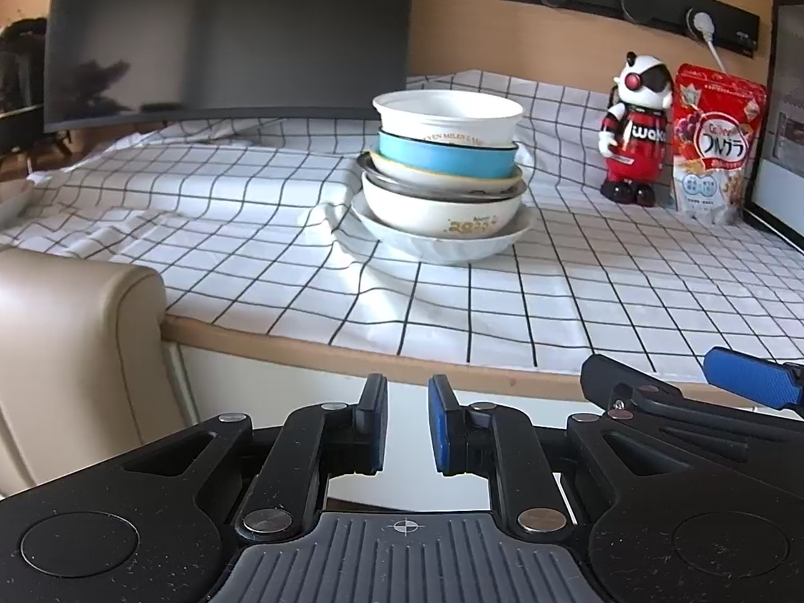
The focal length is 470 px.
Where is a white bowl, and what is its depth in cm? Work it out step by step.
Position in the image: (473, 119)
Endpoints: (375, 108), (517, 123)
Span in the image = sqrt((517 - 375)^2 + (123 - 108)^2) = 143 px
Physical span: about 13.5 cm
Depth = focal length * physical span / span in the image = 470 * 13.5 / 143 = 44.4 cm
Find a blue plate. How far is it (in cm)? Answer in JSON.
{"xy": [445, 158], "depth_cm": 41.4}
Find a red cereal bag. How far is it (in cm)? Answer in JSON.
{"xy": [715, 107], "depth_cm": 58.9}
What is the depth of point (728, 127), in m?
0.605
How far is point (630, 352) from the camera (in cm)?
32.9
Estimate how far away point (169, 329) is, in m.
0.337
